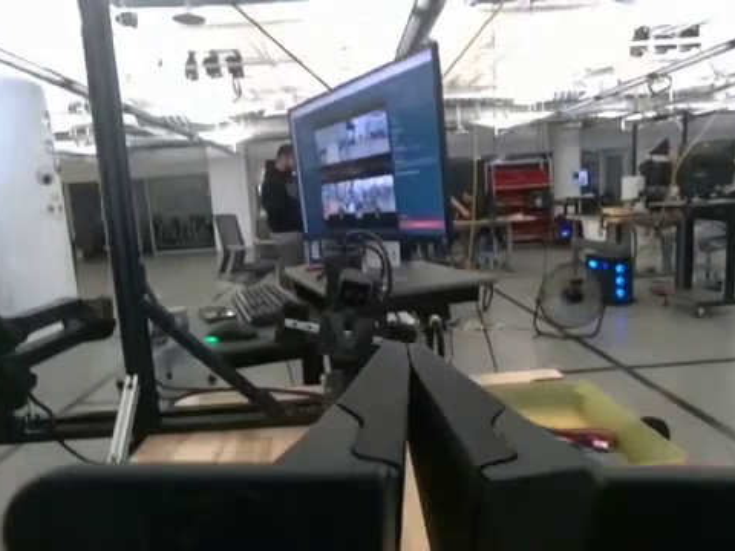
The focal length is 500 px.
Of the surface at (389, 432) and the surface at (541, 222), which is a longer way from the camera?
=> The surface at (541, 222) is farther.
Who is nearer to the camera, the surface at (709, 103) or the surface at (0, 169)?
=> The surface at (0, 169) is in front.
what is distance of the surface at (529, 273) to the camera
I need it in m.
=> The surface at (529, 273) sits about 5.2 metres away.
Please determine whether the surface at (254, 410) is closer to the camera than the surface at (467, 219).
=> yes
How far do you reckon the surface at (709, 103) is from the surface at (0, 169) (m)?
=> Close to 6.3 metres.
